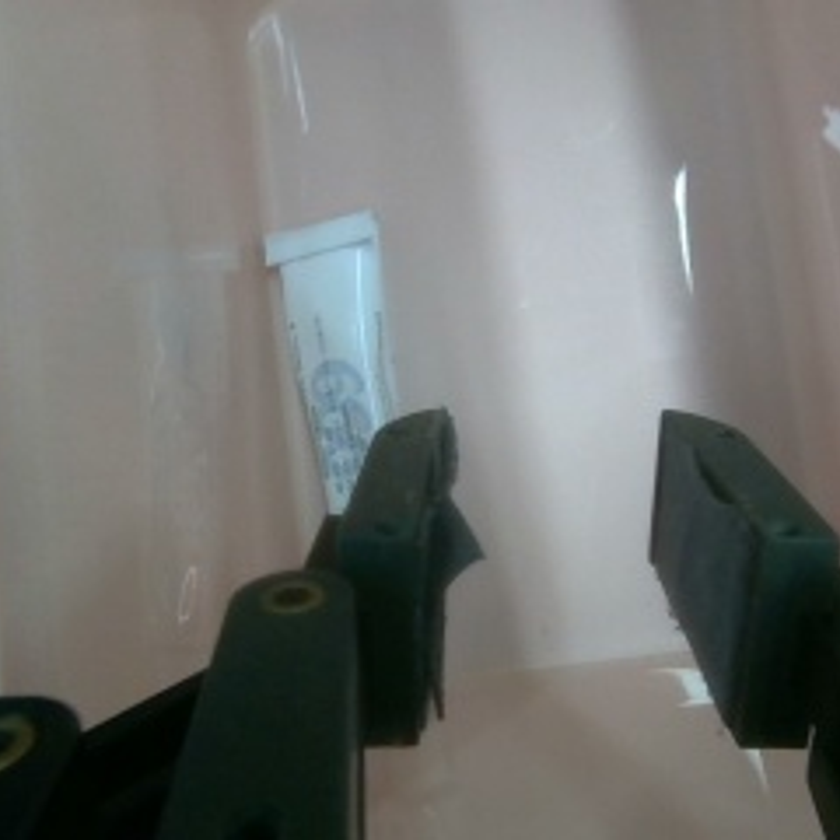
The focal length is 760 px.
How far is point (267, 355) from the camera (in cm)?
19.8
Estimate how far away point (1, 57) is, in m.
0.106
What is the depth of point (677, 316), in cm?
20.9
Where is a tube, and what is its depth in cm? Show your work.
Location: (334, 358)
Opposite edges: (294, 373), (380, 356)
Span in pixels = sqrt((380 - 294)^2 + (373 - 356)^2) = 88 px
True span: about 2.2 cm
Distance = focal length * true span / span in pixels = 760 * 2.2 / 88 = 19.0 cm
